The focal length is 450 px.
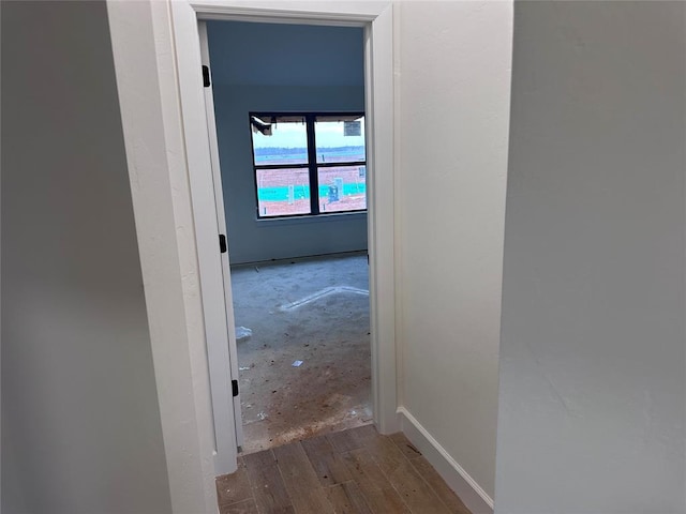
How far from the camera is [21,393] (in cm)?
71

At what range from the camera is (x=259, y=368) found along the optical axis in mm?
3117

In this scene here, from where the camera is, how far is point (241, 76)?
5230 mm

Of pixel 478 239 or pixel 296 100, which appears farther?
pixel 296 100

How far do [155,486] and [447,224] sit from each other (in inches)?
52.9

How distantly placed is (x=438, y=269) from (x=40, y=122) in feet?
5.01

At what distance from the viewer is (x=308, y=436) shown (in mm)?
2381

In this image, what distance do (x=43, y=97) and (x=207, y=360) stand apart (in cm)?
152

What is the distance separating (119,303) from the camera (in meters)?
0.75

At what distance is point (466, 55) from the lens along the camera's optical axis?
157 centimetres

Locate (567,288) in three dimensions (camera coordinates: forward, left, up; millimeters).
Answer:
(560, -278, -39)

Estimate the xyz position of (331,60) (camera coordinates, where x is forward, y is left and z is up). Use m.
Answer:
(5.20, 0.13, 2.26)

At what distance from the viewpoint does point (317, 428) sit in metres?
2.44

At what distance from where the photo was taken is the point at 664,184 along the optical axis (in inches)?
17.7

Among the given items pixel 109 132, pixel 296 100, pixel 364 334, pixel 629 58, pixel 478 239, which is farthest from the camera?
pixel 296 100

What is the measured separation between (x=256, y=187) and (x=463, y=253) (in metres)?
4.50

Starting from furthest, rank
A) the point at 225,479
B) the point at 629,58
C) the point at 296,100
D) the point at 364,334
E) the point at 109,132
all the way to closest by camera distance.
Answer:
1. the point at 296,100
2. the point at 364,334
3. the point at 225,479
4. the point at 109,132
5. the point at 629,58

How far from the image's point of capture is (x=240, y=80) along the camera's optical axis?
5.32 metres

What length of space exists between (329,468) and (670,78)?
2090 millimetres

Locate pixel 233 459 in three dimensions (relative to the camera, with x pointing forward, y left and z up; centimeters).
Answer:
(213, 52, -96)

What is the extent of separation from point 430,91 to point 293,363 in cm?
210

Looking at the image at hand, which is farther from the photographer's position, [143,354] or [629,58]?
[143,354]

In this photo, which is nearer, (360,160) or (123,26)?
(123,26)
